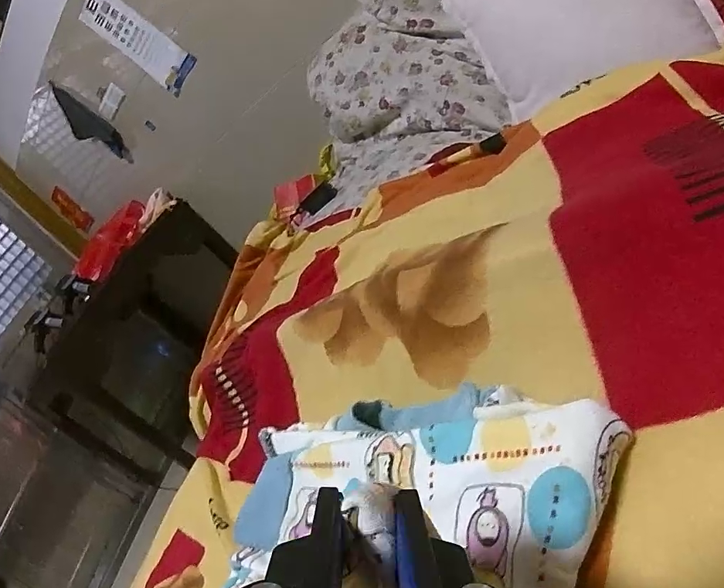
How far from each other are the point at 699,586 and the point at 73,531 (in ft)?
8.305

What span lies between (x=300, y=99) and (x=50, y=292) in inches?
66.92

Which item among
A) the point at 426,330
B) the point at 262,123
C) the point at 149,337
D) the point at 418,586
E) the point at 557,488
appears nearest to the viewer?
the point at 418,586

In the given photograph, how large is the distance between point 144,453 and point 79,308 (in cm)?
95.1

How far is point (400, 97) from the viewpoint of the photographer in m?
0.847

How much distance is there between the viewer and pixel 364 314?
0.317 metres

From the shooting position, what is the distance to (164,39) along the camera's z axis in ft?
4.260

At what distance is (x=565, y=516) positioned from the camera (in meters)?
0.150

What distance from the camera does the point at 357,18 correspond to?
868mm

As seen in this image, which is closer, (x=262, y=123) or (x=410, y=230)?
(x=410, y=230)

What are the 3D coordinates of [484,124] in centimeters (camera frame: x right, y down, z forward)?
(20.1, -29.0, 74.1)

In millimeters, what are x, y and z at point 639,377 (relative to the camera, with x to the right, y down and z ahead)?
(119, 31, 177)

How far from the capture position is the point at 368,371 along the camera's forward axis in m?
0.314

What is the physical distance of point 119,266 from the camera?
62.09 inches

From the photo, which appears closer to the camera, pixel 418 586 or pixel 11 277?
pixel 418 586

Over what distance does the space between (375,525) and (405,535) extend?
0.013 metres

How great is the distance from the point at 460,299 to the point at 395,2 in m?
0.765

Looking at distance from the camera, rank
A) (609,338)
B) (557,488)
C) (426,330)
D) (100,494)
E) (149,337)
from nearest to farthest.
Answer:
1. (557,488)
2. (609,338)
3. (426,330)
4. (100,494)
5. (149,337)

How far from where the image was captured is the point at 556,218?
0.226m

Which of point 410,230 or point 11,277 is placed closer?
point 410,230

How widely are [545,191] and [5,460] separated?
8.049 feet

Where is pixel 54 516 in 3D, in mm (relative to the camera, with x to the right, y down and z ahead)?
(-1534, 1020, 1786)

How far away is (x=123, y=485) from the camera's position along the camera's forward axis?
6.725 feet
